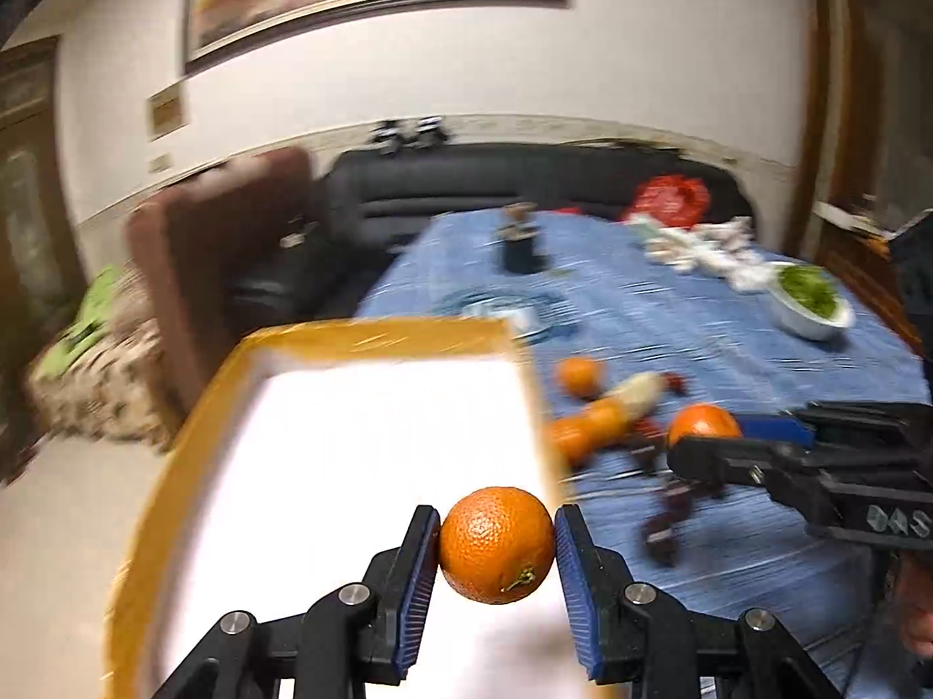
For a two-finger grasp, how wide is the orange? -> About 32 mm, judging by the image.
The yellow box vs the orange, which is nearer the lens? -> The orange, it seems.
